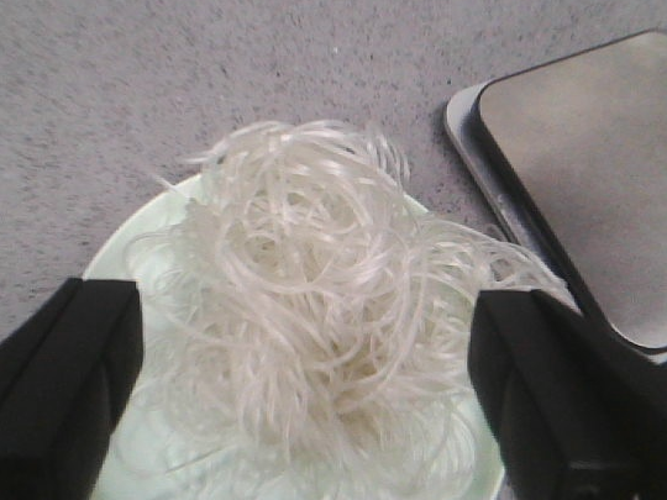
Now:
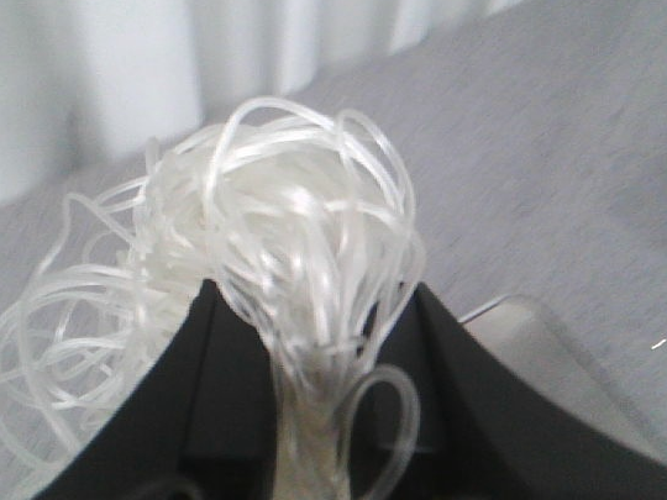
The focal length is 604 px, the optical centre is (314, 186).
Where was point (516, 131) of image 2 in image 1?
out of view
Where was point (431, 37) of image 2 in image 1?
out of view
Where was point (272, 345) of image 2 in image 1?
moved
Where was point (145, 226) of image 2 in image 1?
moved
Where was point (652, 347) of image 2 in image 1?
out of view
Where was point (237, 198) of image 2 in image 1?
moved
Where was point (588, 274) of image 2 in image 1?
out of view
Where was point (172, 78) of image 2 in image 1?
out of view
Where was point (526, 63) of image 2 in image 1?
out of view
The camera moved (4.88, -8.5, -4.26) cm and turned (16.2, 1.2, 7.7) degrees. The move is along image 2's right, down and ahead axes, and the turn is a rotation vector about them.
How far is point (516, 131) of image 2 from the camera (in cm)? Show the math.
In image 1: out of view, so can't triangulate
Estimated depth ≈ 55.1 cm
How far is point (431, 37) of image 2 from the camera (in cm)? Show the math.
In image 1: out of view, so can't triangulate
Estimated depth ≈ 66.1 cm
